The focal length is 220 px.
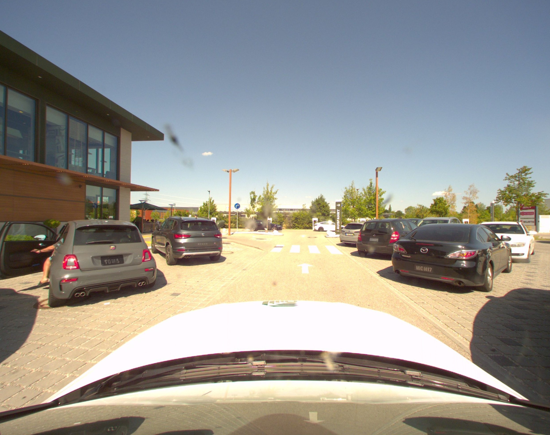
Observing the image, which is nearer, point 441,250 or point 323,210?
point 441,250

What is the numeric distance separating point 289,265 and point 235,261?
2.13m

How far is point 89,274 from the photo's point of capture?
12.3 ft

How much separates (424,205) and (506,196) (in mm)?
36717

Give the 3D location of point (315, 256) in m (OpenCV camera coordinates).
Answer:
(1.72, 1.64, 9.24)

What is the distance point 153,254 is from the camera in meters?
4.58

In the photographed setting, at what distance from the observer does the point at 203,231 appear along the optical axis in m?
7.23

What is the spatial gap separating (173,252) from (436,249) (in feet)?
22.9

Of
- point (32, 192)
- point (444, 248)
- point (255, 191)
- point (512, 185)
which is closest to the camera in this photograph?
point (444, 248)

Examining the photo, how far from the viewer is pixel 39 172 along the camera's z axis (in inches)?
487

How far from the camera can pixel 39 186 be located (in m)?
12.4

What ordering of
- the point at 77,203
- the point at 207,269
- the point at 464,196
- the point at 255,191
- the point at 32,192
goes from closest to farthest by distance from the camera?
1. the point at 207,269
2. the point at 32,192
3. the point at 77,203
4. the point at 255,191
5. the point at 464,196

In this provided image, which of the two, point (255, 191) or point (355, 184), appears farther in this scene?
point (255, 191)

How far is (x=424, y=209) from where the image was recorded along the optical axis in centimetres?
5218

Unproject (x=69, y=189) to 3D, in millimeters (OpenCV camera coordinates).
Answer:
(-13177, -1795, 13911)

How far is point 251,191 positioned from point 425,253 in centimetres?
3071

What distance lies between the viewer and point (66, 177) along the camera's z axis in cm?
1369

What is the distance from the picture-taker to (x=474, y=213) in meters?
45.3

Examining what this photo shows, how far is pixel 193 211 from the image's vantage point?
56525mm

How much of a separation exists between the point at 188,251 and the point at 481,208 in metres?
71.8

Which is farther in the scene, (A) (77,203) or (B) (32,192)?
(A) (77,203)

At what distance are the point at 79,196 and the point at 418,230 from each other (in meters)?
19.1

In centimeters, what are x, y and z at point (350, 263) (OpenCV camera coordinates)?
(268, 161, 766)
